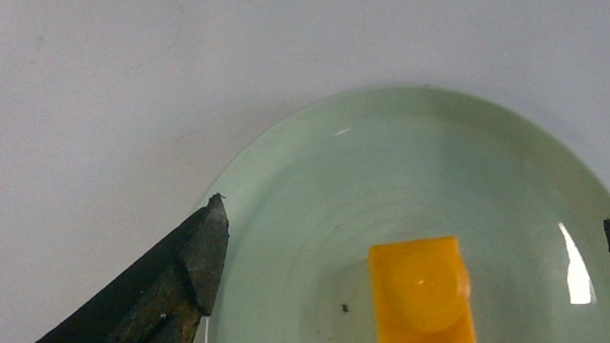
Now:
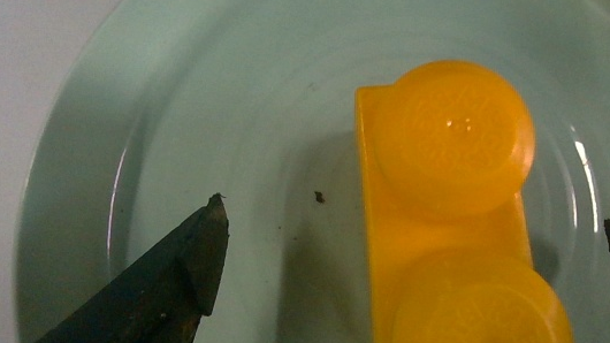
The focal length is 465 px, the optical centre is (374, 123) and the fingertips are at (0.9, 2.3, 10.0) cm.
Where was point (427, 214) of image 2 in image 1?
[414, 327]
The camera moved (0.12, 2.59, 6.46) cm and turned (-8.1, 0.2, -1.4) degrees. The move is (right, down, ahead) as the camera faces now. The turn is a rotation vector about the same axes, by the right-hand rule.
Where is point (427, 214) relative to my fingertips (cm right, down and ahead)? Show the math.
Match in image 1: (414, 327)
Lens distortion: small
Corrected for the turn = (414, 327) rotated by (8.1, -0.2, 1.4) degrees = (406, 254)
Disparity in y = 254 - 214 = 40 px
Pixels from centre = 254 - 123 = 131 px
Depth = (focal length * move down - pixels from centre * move ahead) / disparity = (465 * 2.59 - 131 * 6.46) / 40 = (1204.35 - 846.26) / 40 = 358.09 / 40 = 9.0 cm
Right of the camera = (x - centre x) * depth / focal length = (427 - 374) * 9.0 / 465 = 1.0 cm
Down from the camera = (y - centre y) * depth / focal length = (214 - 123) * 9.0 / 465 = 1.8 cm
From the fingertips = (right, down, depth) - fingertips = (1.0, 1.8, 9.0) - (0.9, 2.3, 10.0) = (0.1, -0.5, -1.0) cm
Would closing now pinch that exact spot? maybe
